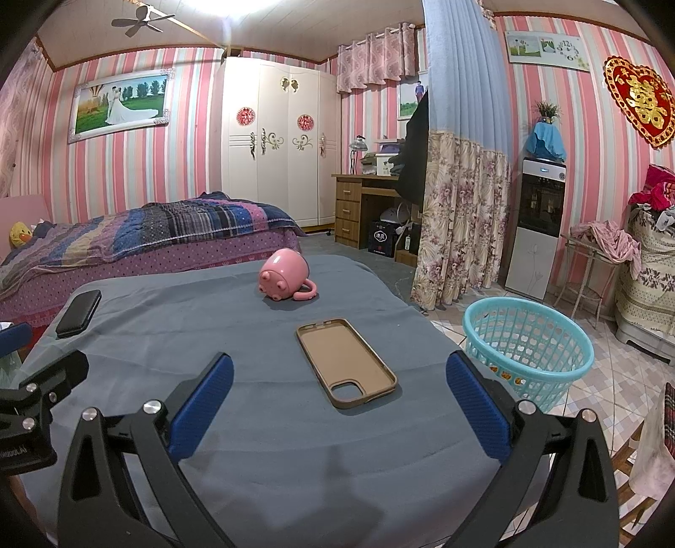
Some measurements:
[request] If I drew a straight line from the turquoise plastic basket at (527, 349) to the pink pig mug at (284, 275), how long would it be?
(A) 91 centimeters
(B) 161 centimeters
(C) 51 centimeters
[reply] C
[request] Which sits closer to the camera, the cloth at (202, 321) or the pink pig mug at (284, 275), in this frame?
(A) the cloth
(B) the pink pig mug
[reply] A
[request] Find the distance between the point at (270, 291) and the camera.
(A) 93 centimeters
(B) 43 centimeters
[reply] B
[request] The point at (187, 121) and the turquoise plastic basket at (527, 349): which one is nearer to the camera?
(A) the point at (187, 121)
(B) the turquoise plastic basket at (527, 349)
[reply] B
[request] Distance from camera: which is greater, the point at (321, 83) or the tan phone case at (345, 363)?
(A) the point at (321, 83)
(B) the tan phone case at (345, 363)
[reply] A
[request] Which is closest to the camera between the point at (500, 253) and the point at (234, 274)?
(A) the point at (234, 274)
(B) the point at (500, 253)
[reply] A
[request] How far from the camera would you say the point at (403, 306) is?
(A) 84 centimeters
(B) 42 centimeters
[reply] B
